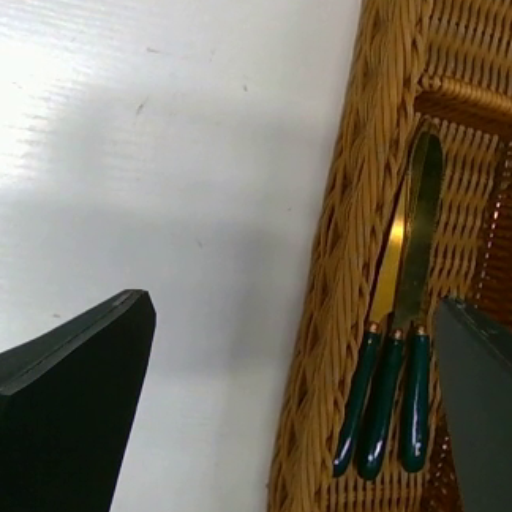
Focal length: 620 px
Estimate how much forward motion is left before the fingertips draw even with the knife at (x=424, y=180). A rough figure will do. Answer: 15 centimetres
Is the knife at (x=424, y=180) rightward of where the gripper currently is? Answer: Yes
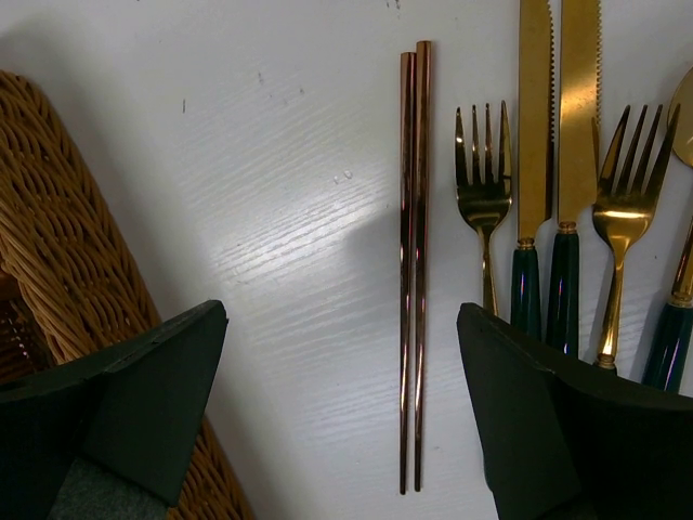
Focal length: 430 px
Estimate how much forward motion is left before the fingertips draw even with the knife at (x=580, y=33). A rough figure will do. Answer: 10 centimetres
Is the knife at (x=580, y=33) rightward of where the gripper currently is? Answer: Yes
